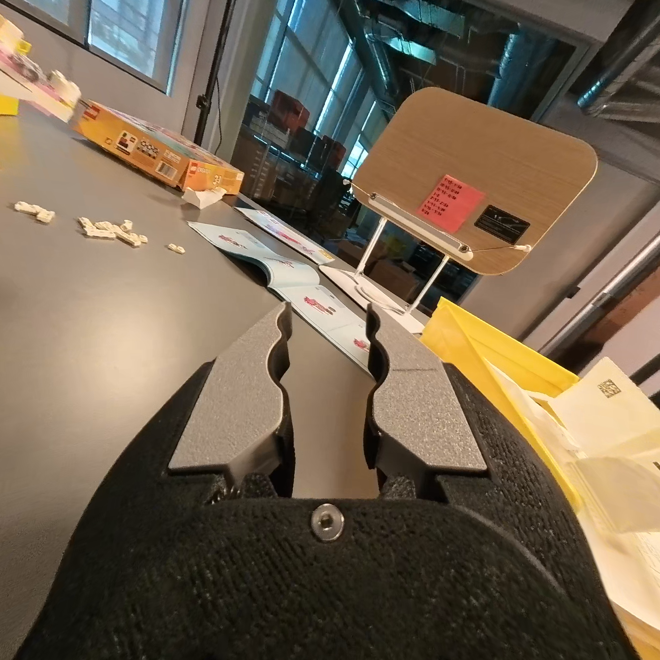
**Say whether the spot at pixel 391,605 is located less than 21 mm from the camera that shot this. Yes or no?**
No.

**Could you estimate how far the spot at pixel 342,636 is from the camera, in mm?**
38 mm.

**Say the depth of the spot at pixel 612,130. Use mm.**
2795 mm.

**Which one is closer up, the spot at pixel 208,373 or the spot at pixel 286,337?**
The spot at pixel 208,373.

**Say the depth of the spot at pixel 93,80. Use mm.**
2319 mm.

**Tell me the distance between the camera and the spot at pixel 612,562. Use mm.**
144 mm.

**How far does the spot at pixel 93,80 sit from the spot at pixel 342,636, in mm?**
3696 mm.

